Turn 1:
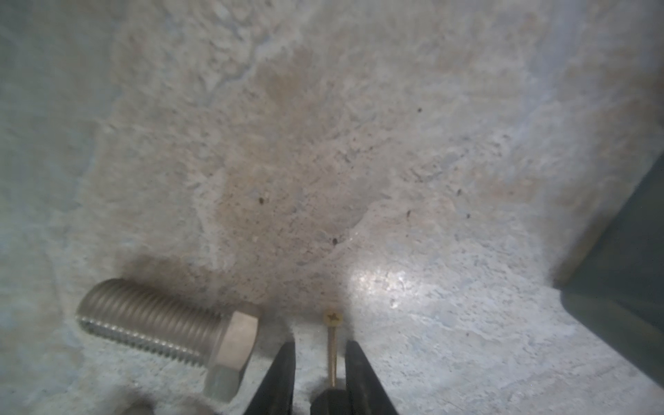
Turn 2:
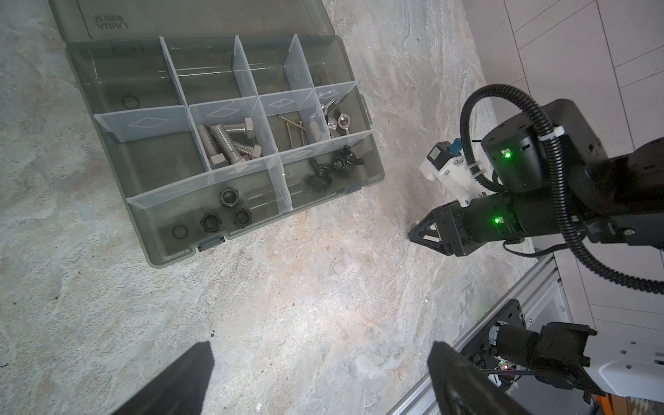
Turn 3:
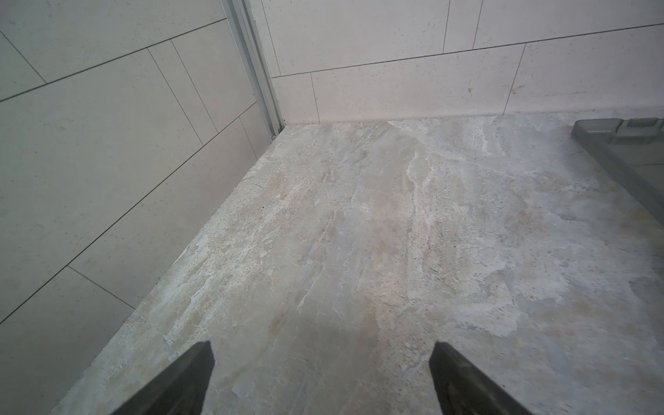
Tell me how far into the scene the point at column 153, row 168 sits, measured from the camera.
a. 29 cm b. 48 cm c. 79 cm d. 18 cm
a
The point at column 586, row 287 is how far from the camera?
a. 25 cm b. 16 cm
b
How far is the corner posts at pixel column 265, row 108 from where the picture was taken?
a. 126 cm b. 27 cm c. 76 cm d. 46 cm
d
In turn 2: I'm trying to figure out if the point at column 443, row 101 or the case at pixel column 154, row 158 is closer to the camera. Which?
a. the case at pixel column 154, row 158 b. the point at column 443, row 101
a
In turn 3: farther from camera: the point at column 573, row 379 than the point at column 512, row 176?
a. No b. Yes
a
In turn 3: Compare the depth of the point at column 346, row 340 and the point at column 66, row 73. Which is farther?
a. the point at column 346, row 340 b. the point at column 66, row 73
b
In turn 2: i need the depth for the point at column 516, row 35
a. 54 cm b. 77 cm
a
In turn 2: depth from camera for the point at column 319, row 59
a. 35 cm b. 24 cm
a
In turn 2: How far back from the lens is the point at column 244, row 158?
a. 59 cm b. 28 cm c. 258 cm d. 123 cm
b
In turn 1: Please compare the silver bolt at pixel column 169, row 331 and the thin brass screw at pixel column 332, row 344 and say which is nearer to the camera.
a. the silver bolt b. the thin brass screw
a
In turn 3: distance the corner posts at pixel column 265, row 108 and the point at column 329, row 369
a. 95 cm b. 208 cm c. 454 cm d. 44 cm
d
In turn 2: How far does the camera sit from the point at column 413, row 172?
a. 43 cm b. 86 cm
a
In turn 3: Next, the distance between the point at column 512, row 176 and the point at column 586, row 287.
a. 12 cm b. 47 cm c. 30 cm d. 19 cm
a
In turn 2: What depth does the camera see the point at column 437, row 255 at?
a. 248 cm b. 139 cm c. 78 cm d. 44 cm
d
